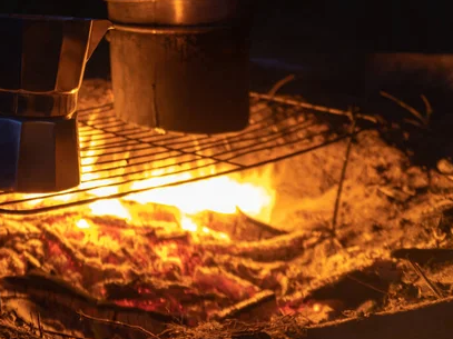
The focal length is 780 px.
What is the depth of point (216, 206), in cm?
71.2
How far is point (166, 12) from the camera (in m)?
0.613
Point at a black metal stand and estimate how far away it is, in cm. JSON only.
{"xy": [134, 147], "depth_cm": 71.9}
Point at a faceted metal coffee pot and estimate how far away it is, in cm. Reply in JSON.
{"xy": [13, 80], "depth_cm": 53.6}
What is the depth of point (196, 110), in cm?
63.1
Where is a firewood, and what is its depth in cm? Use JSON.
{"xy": [249, 307], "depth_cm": 61.5}
